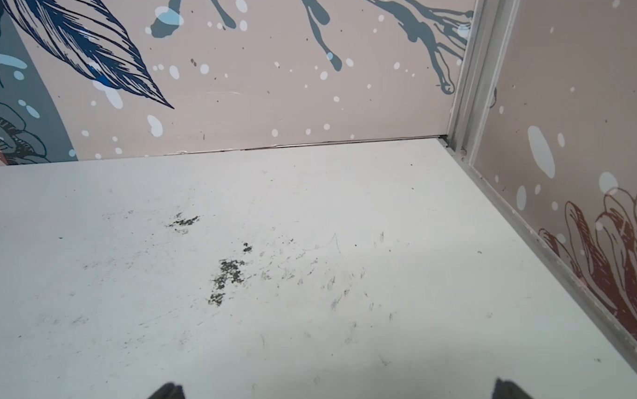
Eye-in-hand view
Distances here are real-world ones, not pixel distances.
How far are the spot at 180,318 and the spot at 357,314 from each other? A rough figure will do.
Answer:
~135 millimetres.
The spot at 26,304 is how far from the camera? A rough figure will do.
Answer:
~258 millimetres.
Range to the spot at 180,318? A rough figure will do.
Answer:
~243 millimetres.
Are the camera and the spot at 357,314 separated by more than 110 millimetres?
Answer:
Yes.
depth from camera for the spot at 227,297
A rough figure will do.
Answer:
~257 millimetres.
